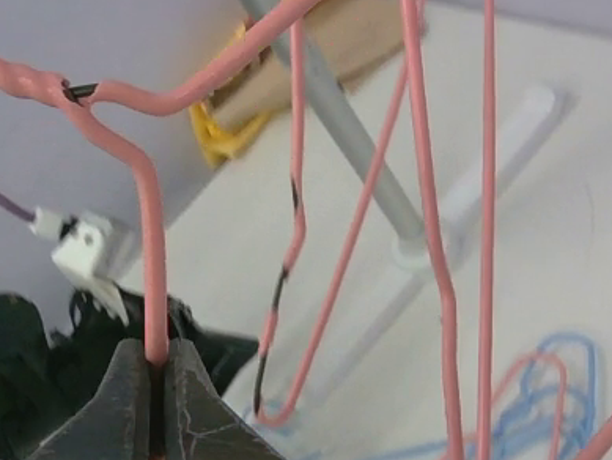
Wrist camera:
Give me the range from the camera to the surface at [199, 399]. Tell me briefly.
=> About 103 millimetres.
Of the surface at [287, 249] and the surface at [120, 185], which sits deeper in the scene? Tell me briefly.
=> The surface at [120, 185] lies farther out.
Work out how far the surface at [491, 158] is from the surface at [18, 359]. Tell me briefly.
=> The distance is about 464 millimetres.
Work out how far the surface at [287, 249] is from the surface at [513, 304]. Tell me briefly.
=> Around 233 millimetres.
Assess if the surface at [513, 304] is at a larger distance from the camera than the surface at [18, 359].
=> Yes.
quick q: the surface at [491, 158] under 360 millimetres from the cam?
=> No.
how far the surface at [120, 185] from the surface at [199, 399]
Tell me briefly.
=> It comes to 817 millimetres.
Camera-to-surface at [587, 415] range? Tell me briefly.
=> Depth: 527 millimetres.
